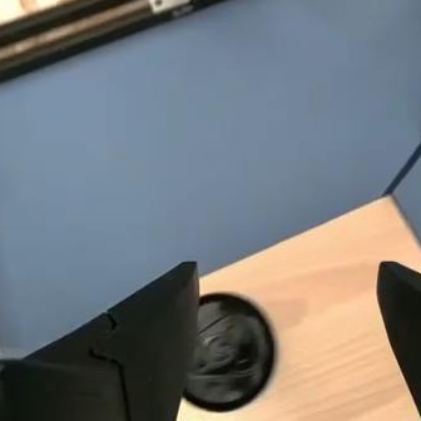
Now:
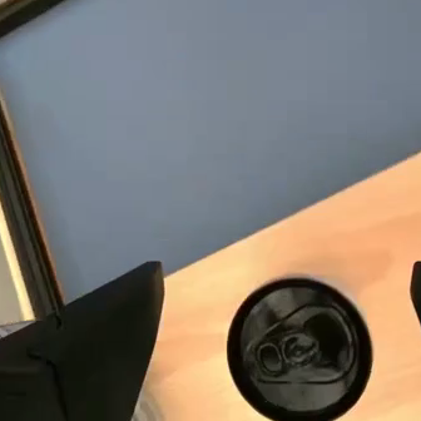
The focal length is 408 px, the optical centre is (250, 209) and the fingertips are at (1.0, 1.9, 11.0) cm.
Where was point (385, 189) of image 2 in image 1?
[304, 248]
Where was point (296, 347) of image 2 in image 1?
[218, 347]
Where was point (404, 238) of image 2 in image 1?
[317, 290]
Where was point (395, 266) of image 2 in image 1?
[310, 313]
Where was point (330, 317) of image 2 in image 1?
[248, 331]
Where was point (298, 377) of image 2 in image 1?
[216, 372]
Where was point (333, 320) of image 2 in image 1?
[250, 333]
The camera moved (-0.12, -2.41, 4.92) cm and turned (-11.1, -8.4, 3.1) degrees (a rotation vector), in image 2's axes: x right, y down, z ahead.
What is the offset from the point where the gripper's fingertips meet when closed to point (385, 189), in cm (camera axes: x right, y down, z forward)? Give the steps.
Same point in image 1: (304, 248)
Lens distortion: small
Corrected for the turn = (304, 248) rotated by (11.1, 8.4, -3.1) degrees = (367, 164)
Parallax in y = 164 - 189 = -25 px
Pixels from centre = 164 - 209 = -45 px
Depth = (focal length * move down - pixels from centre * move ahead) / parallax = (408 * (-2.41) - (-45) * 4.92) / (-25) = (-983.28 - (-221.4)) / (-25) = -761.88 / (-25) = 30.5 cm
Right of the camera = (x - centre x) * depth / focal length = (385 - 250) * 30.5 / 408 = 10.1 cm
Down from the camera = (y - centre y) * depth / focal length = (189 - 209) * 30.5 / 408 = -1.5 cm
Offset = (right, down, depth) - fingertips = (10.1, -1.5, 30.5) - (1.0, 1.9, 11.0) = (9.1, -3.4, 19.5) cm
If I closed now, would that point be between the fingertips? no
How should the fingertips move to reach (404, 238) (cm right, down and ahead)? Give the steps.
Same point in image 1: (317, 290)
Lens distortion: small
Corrected for the turn = (317, 290) rotated by (11.1, 8.4, -3.1) degrees = (381, 206)
Parallax in y = 206 - 238 = -32 px
Pixels from centre = 206 - 209 = -3 px
Depth = (focal length * move down - pixels from centre * move ahead) / parallax = (408 * (-2.41) - (-3) * 4.92) / (-32) = (-983.28 - (-14.76)) / (-32) = -968.52 / (-32) = 30.3 cm
Right of the camera = (x - centre x) * depth / focal length = (404 - 250) * 30.3 / 408 = 11.4 cm
Down from the camera = (y - centre y) * depth / focal length = (238 - 209) * 30.3 / 408 = 2.2 cm
Offset = (right, down, depth) - fingertips = (11.4, 2.2, 30.3) - (1.0, 1.9, 11.0) = (10.4, 0.3, 19.3) cm
If I closed now, would that point be between the fingertips? no
